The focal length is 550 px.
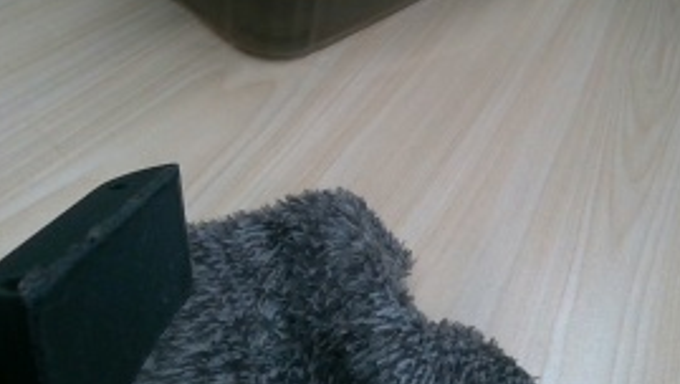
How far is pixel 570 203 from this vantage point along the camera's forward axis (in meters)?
0.23

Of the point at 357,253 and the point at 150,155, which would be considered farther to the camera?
the point at 150,155

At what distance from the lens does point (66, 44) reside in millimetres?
250

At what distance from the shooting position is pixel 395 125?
248mm

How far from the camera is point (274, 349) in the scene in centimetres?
16.1

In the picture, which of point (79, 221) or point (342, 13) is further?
point (342, 13)

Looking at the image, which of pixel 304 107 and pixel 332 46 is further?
pixel 332 46

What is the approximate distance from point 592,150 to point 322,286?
0.17 metres

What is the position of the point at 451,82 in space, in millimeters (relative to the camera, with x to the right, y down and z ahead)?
(57, -56, 274)

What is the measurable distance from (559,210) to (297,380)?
0.14 metres

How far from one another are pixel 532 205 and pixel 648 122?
4.15 inches

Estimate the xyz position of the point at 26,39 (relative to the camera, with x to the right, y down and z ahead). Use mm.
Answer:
(-136, -67, 248)

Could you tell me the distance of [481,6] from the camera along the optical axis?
1.063 feet

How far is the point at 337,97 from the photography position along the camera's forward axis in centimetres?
25.4

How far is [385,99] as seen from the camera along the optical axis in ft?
0.84

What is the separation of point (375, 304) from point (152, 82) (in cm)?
15.6

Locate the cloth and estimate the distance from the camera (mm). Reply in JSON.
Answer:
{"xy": [337, 349], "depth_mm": 143}

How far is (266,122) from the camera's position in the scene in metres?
0.24
